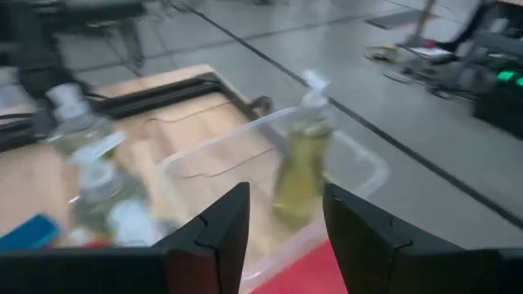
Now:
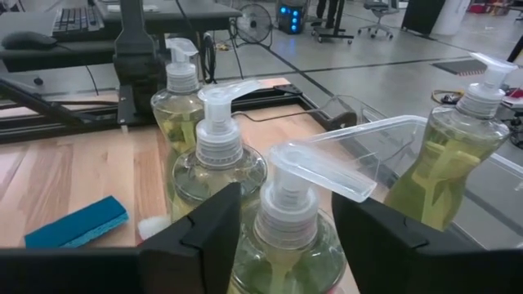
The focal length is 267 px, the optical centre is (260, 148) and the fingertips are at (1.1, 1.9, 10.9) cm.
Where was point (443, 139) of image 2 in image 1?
[299, 137]
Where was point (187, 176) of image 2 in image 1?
[83, 209]
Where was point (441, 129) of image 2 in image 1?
[296, 131]
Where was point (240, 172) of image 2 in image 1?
[125, 195]
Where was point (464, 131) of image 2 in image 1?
[310, 130]
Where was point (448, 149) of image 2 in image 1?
[303, 142]
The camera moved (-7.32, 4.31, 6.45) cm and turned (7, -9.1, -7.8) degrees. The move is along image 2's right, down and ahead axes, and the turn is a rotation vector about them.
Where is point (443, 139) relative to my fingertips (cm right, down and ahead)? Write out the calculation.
In image 1: (299, 137)
Lens distortion: small
Corrected for the turn = (299, 137) rotated by (-7, 9.1, 7.8) degrees = (343, 178)
Disparity in x = 343 - 443 = -100 px
Pixels from centre = 343 - 260 = 83 px
Depth = (focal length * move right - pixels from centre * move ahead) / disparity = (267 * (-7.32) - 83 * 6.45) / (-100) = (-1954.44 - 535.35) / (-100) = -2489.79 / (-100) = 24.9 cm
Right of the camera ≈ 17.3 cm
Down from the camera ≈ -0.9 cm
From the fingertips = (right, down, depth) - fingertips = (17.3, -0.9, 24.9) - (1.1, 1.9, 10.9) = (16.2, -2.8, 14.0) cm
Between the fingers? no
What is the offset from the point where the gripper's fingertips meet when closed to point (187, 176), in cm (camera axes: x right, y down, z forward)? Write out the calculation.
In image 1: (83, 209)
Lens distortion: small
Corrected for the turn = (83, 209) rotated by (-7, 9.1, 7.8) degrees = (126, 217)
Disparity in x = 126 - 187 = -61 px
Pixels from centre = 126 - 260 = -134 px
Depth = (focal length * move right - pixels from centre * move ahead) / disparity = (267 * (-7.32) - (-134) * 6.45) / (-61) = (-1954.44 - (-864.3)) / (-61) = -1090.14 / (-61) = 17.9 cm
Right of the camera = (x - centre x) * depth / focal length = (187 - 260) * 17.9 / 267 = -4.9 cm
Down from the camera = (y - centre y) * depth / focal length = (176 - 148) * 17.9 / 267 = 1.9 cm
From the fingertips = (right, down, depth) - fingertips = (-4.9, 1.9, 17.9) - (1.1, 1.9, 10.9) = (-6.0, 0.0, 7.0) cm
Between the fingers? no
